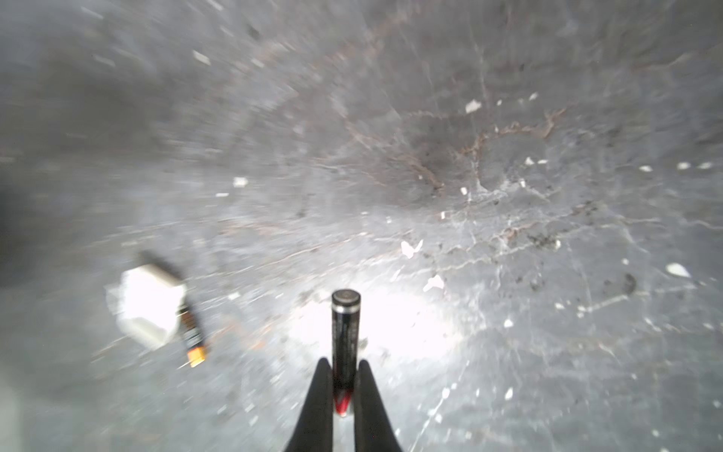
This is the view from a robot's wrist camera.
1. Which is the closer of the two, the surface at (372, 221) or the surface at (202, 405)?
The surface at (372, 221).
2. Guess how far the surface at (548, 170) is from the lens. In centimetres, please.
12.4 centimeters.
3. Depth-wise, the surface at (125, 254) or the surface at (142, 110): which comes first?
The surface at (142, 110).
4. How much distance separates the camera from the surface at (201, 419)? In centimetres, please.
22.4 centimeters.
